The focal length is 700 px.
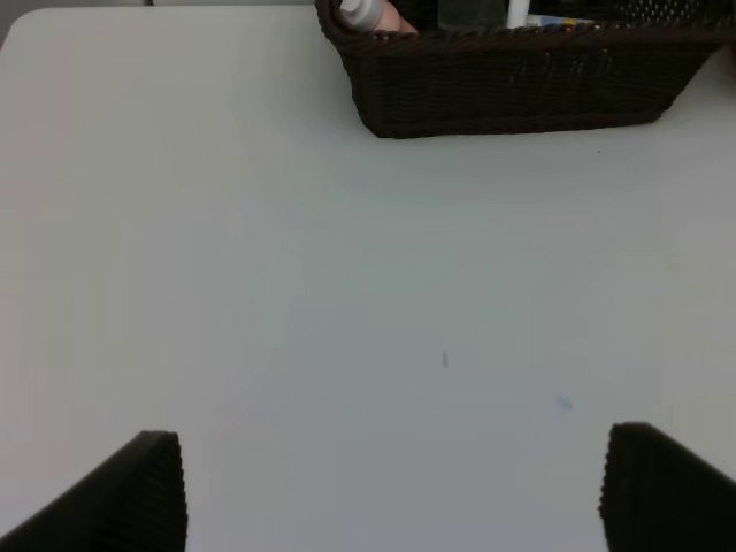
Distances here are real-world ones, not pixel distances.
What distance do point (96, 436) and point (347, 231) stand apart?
205mm

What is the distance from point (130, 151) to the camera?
532 mm

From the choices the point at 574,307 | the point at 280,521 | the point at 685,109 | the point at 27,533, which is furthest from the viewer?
the point at 685,109

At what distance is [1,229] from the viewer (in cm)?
48.2

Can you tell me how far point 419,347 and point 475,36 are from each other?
189 mm

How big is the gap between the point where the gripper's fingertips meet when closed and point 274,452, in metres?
0.28

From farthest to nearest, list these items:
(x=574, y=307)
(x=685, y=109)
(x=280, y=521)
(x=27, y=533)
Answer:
(x=685, y=109) > (x=574, y=307) > (x=280, y=521) > (x=27, y=533)

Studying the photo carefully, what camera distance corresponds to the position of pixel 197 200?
1.648ft

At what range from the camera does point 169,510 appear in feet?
0.38

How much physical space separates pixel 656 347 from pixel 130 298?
0.33m

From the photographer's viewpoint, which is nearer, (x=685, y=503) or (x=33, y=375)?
(x=685, y=503)

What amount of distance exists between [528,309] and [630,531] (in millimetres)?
342

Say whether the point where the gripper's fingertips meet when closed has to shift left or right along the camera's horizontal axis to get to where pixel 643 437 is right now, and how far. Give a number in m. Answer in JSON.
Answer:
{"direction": "right", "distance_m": 0.039}

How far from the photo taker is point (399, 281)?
1.514 ft

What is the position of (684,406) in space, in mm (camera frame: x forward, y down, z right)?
(407, 73, 180)

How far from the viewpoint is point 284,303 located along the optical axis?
0.45m

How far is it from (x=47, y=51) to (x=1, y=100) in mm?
69

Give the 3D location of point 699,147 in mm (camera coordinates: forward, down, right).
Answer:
(533, -100, 246)

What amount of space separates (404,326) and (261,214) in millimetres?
136

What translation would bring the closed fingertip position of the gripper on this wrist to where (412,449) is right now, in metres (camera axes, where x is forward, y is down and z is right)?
(0.268, 0.065, 0.018)

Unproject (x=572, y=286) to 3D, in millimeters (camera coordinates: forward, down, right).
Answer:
(458, 5, 129)

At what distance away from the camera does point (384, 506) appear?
14.63 inches

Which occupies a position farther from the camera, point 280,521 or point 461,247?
point 461,247

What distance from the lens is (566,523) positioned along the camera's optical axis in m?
0.37

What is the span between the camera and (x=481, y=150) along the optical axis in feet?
1.74

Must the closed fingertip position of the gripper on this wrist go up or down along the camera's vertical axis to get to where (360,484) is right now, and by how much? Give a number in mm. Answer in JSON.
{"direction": "down", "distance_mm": 81}

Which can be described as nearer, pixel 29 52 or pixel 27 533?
pixel 27 533
